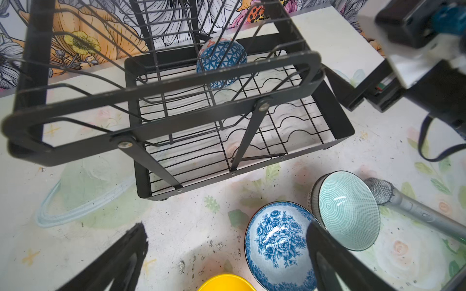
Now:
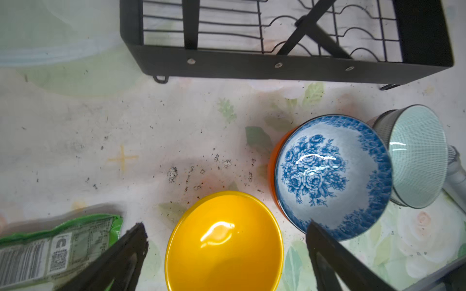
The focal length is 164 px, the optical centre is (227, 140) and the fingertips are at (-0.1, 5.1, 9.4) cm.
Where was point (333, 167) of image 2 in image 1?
[294, 230]
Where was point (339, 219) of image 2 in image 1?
[304, 275]
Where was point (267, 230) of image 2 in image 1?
out of view
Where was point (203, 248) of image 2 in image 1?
out of view
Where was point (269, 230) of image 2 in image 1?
out of view
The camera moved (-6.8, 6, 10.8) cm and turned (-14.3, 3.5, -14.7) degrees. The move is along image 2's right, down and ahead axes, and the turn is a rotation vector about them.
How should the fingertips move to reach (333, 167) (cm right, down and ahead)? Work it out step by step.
Match in image 1: (294, 230)
Lens distortion: small
Without the rotation = (294, 230) rotated by (14.3, -3.5, 14.7) degrees = (259, 192)
Parallax in x = 259 − 333 = -74 px
Pixels from centre = 259 − 227 = 32 px
Depth = (focal length × move right − pixels from centre × move ahead) / parallax = (164 × (-6.8) − 32 × 10.8) / (-74) = (-1115.2 − 345.6) / (-74) = -1460.8 / (-74) = 19.7 cm
Right of the camera ≈ 12.9 cm
Down from the camera ≈ 3.1 cm
Offset = (right, down, depth) − fingertips = (12.9, 3.1, 19.7) − (-0.1, 5.1, 9.4) = (13.0, -2.0, 10.3) cm
Would closing now pinch that exact spot? no
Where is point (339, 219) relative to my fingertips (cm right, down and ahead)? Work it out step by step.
Match in image 1: (304, 275)
Lens distortion: small
Without the rotation = (304, 275) rotated by (14.3, -3.5, 14.7) degrees = (256, 226)
Parallax in x = 256 − 339 = -83 px
Pixels from centre = 256 − 227 = 29 px
Depth = (focal length × move right − pixels from centre × move ahead) / parallax = (164 × (-6.8) − 29 × 10.8) / (-83) = (-1115.2 − 313.2) / (-83) = -1428.4 / (-83) = 17.2 cm
Right of the camera ≈ 11.8 cm
Down from the camera ≈ 7.8 cm
Offset = (right, down, depth) − fingertips = (11.8, 7.8, 17.2) − (-0.1, 5.1, 9.4) = (11.9, 2.7, 7.8) cm
Would closing now pinch that exact spot? no
